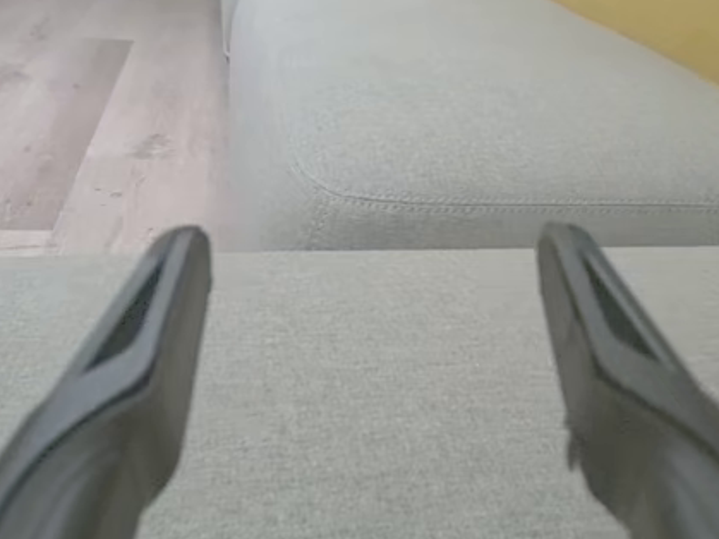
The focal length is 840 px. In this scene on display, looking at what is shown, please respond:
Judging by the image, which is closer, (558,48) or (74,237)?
(558,48)

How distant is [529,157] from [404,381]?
38.8 centimetres

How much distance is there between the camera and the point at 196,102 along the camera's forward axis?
6.063 ft

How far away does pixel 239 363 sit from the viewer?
333 mm

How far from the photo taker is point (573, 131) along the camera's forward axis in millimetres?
713

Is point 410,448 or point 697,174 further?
point 697,174

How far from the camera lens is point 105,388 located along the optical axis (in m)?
0.079

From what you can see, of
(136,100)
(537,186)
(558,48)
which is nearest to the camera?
(537,186)

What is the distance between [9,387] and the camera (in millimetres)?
311

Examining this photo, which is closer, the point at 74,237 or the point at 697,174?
the point at 697,174

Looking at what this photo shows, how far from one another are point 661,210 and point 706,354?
0.321 meters

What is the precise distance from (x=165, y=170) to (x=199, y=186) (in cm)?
9.7

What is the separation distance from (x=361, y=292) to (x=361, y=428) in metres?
0.113

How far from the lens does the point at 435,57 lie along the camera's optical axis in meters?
0.864

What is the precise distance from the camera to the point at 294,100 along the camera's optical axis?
0.783m

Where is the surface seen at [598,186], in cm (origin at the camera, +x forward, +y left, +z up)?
(65.3, -18.7, 6.6)

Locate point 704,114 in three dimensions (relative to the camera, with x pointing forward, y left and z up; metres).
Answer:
(0.807, -0.338, 0.152)

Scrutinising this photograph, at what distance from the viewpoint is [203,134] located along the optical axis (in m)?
1.675

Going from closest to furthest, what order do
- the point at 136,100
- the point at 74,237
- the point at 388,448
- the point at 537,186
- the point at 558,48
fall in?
the point at 388,448 < the point at 537,186 < the point at 558,48 < the point at 74,237 < the point at 136,100

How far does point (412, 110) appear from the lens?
0.723 metres

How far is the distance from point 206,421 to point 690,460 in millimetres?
240

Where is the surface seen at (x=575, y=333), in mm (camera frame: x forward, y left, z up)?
(91, -23, -7)
